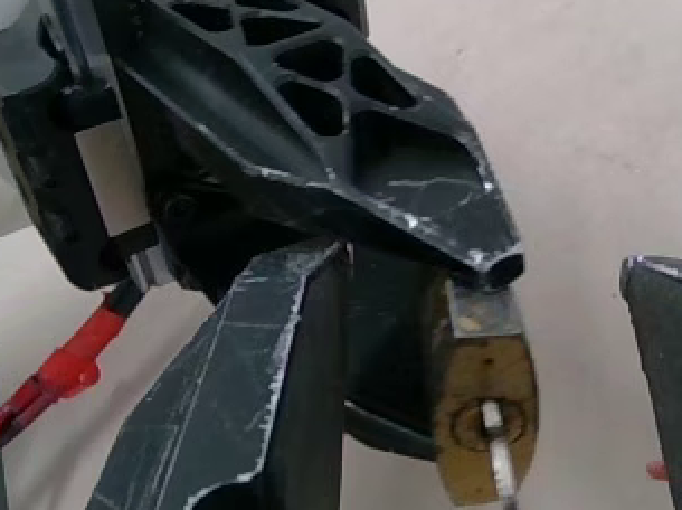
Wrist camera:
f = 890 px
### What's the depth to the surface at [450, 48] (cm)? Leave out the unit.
32.9

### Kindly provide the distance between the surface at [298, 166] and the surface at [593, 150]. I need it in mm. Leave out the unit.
166

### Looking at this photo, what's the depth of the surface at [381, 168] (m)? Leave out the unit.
0.111

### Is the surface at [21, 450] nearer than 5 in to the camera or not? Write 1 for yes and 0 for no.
0

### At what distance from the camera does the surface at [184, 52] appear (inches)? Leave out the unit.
5.3

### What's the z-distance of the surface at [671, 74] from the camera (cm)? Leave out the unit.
25.4

